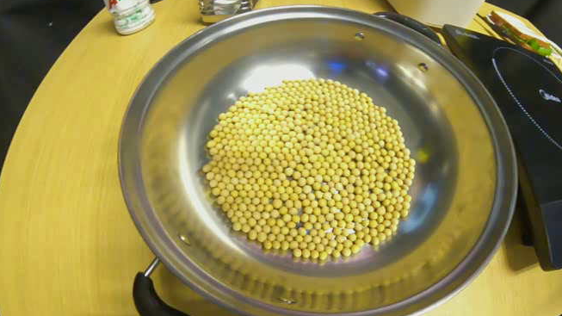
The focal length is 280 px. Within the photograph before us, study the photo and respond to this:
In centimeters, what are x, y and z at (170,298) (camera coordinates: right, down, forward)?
(-8.6, 11.2, 16.9)

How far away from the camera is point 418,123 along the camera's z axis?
21.2 centimetres

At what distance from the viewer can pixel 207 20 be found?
32.7 centimetres

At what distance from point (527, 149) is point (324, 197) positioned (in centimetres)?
20.3

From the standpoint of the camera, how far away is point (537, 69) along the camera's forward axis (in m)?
0.258

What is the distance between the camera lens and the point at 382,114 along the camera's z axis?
0.223m

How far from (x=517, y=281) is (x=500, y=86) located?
9.32 inches

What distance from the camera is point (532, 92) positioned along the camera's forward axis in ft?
0.744

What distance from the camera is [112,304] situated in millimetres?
162

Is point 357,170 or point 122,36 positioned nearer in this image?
point 357,170

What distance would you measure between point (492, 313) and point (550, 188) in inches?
5.72

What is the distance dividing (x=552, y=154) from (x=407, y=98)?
0.177 metres

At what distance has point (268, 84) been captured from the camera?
0.766 feet

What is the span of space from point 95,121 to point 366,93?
0.275 meters

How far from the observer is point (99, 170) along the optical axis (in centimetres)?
22.2

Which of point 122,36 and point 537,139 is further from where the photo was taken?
point 122,36

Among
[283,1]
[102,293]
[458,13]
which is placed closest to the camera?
[102,293]

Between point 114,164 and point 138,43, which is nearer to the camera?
point 114,164

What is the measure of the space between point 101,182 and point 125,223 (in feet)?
0.181

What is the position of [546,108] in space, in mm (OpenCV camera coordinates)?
(316, -87, 216)

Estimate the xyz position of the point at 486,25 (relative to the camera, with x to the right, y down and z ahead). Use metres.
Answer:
(0.400, -0.339, 0.390)

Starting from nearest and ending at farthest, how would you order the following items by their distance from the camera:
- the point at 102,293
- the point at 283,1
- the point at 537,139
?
the point at 102,293 → the point at 537,139 → the point at 283,1

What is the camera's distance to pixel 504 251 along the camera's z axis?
0.606 ft
